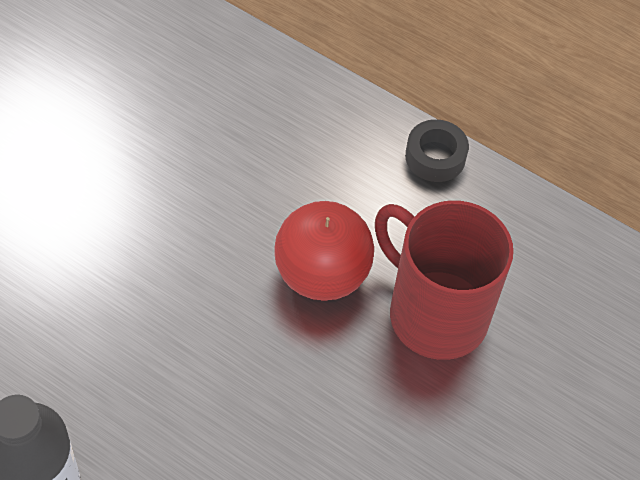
How much distance separates the camera from the mug near (451, 261)? -> 100.6 centimeters
Which object lies further away from the lens, the surface at (28, 391) or the surface at (577, 13)? -> the surface at (577, 13)
Camera-to-surface at (428, 241) range? -> 97.7 centimeters
What's the camera depth reading for the surface at (465, 309)? -> 91.7 centimeters
Camera distance of the surface at (566, 440)? -> 95.4 centimeters
